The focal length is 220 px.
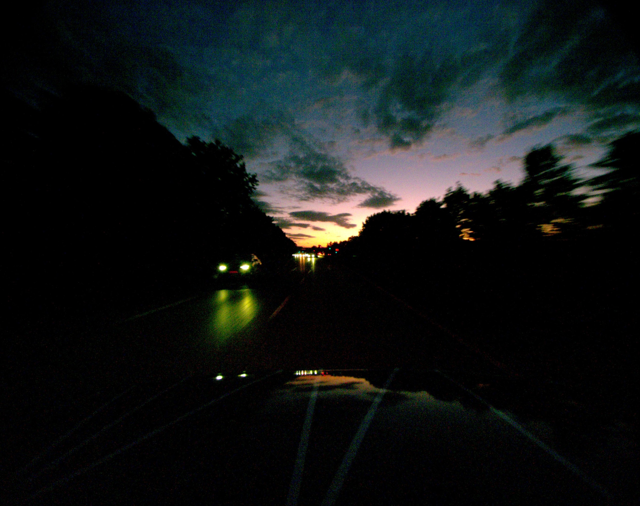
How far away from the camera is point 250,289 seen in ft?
34.6

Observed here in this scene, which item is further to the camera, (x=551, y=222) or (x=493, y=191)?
(x=493, y=191)

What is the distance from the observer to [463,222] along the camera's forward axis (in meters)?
29.2

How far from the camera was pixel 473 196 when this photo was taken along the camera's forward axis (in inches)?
1190

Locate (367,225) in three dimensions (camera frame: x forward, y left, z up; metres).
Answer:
(64.64, -13.15, 8.69)

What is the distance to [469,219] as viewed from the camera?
94.7ft

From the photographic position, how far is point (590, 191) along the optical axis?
1412 centimetres

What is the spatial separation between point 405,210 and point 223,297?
5079 cm

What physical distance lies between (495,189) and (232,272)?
27.8m

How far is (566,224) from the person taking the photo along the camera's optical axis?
17.1 m

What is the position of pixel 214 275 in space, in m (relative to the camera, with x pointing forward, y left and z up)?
(18.63, 8.86, -1.64)

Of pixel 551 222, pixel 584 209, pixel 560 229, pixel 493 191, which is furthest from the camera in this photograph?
pixel 493 191

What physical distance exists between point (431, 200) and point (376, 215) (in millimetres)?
27979

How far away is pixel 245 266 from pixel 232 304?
5.97 metres

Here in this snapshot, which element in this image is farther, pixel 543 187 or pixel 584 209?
pixel 543 187

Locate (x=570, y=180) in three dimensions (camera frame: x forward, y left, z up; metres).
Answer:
(18.74, -20.74, 6.25)

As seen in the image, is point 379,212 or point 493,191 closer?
point 493,191

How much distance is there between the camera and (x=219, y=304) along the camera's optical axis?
7646mm

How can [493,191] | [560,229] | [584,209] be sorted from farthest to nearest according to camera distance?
[493,191]
[560,229]
[584,209]

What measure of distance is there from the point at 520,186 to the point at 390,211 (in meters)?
41.6

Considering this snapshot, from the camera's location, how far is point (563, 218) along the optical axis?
1953 cm

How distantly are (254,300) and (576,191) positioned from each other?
26.8 metres

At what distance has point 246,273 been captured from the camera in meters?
13.1
